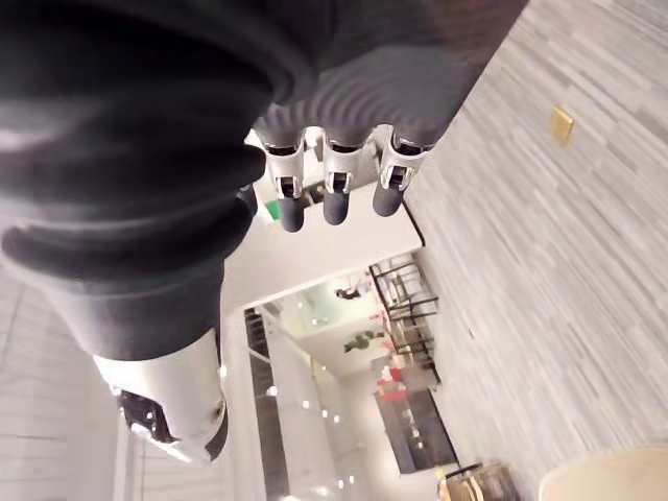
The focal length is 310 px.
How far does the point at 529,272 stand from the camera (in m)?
1.580

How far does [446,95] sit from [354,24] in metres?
0.033

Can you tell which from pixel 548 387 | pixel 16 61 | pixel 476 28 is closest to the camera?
pixel 16 61

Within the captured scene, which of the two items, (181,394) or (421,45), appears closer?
(421,45)

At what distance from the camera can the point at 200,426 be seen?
133mm

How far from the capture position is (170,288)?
0.246 feet

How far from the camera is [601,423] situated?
1390 mm

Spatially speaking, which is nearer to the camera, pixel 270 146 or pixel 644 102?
pixel 270 146

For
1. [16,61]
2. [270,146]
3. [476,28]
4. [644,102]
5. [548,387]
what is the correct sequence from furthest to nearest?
[548,387]
[644,102]
[270,146]
[476,28]
[16,61]

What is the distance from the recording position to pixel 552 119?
1.087 metres

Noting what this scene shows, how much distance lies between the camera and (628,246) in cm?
95.3

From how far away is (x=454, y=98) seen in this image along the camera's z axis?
0.264ft

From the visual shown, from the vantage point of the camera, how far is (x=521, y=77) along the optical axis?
116.7 cm

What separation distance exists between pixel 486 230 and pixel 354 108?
2045 millimetres

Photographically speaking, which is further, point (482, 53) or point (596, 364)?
point (596, 364)

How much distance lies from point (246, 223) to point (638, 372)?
1531 millimetres

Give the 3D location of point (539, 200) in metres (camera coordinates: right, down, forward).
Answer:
(0.891, -0.260, 1.326)

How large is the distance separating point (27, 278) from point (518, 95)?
1556 mm

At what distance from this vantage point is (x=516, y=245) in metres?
1.625

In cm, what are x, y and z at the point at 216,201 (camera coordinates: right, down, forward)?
(-2.2, -1.2, 6.4)

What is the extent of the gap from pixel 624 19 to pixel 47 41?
115.3 cm

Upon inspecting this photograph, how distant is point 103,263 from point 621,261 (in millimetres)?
1355

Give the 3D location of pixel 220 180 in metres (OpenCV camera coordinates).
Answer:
(-0.020, -0.016, 0.060)
